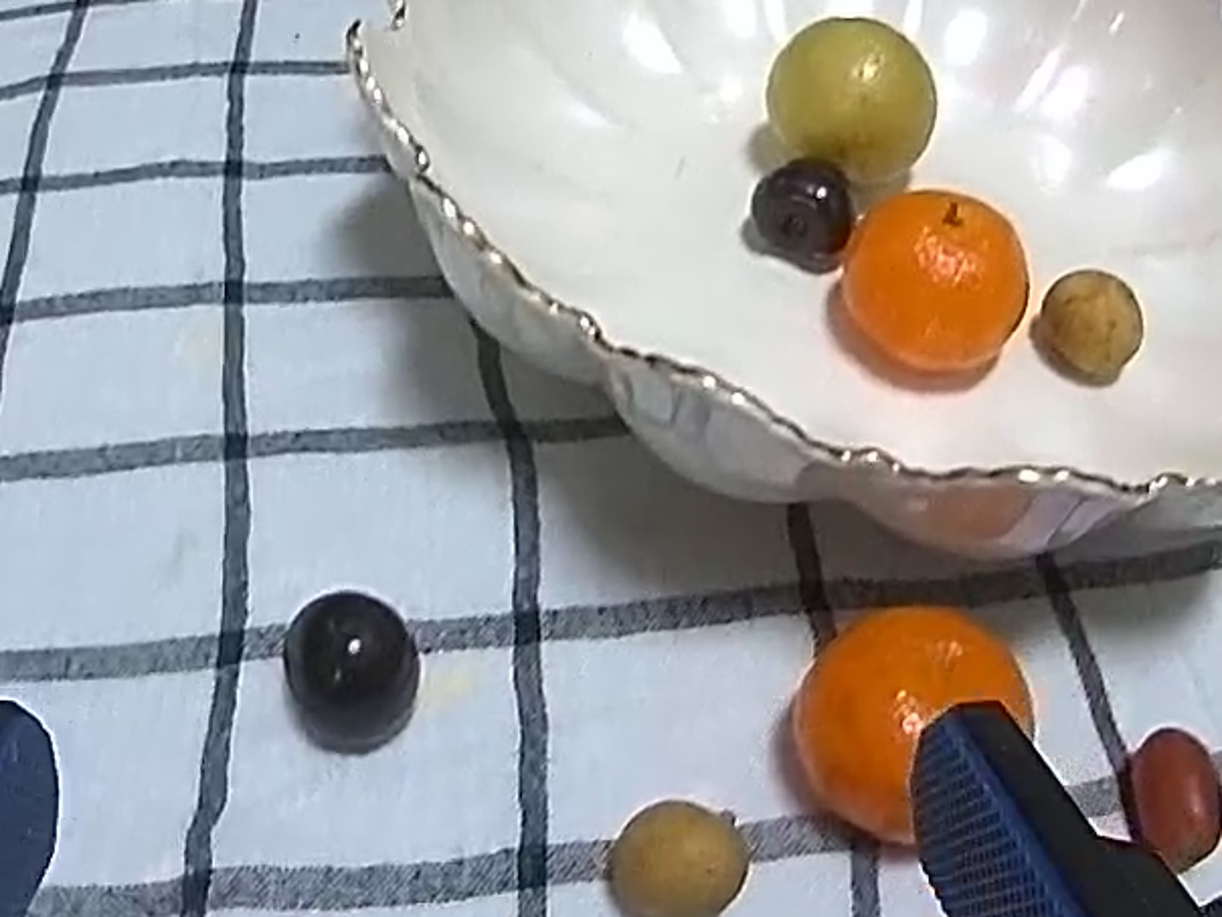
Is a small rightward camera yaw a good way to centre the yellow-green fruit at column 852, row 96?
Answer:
Yes.
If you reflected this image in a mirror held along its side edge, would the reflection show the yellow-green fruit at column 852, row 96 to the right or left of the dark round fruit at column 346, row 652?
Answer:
Left.
